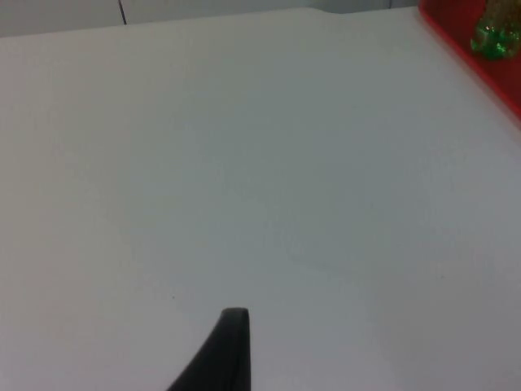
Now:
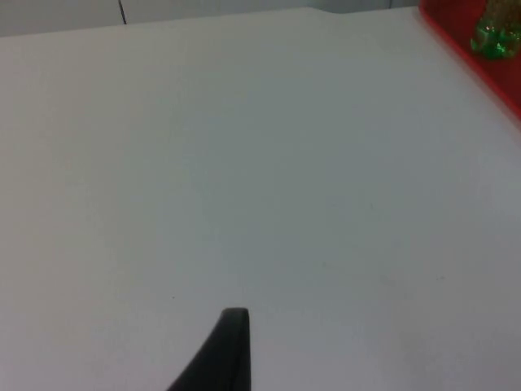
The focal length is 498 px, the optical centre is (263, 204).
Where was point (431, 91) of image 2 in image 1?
[431, 91]
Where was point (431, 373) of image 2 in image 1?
[429, 372]
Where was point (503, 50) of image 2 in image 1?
[503, 49]
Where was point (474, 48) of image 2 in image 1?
[474, 48]
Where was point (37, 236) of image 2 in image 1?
[38, 235]
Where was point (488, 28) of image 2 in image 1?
[487, 28]
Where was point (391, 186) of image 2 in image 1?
[391, 185]
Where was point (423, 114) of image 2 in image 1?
[423, 114]
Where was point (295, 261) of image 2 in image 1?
[294, 260]
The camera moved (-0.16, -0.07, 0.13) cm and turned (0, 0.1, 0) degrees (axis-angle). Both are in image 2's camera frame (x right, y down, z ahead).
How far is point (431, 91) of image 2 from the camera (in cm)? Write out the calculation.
Match in image 1: (431, 91)
Lens distortion: small
Without the rotation = (431, 91) rotated by (0, -0.1, 0) degrees = (430, 91)
Parallax in x = 430 - 431 = -1 px, too small to triangulate
Depth: about 61.8 cm
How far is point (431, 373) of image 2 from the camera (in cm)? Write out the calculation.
Match in image 1: (429, 372)
Lens distortion: small
Without the rotation = (429, 372) rotated by (0, -0.1, 0) degrees = (428, 372)
Parallax in x = 428 - 431 = -3 px, too small to triangulate
Depth: about 39.5 cm
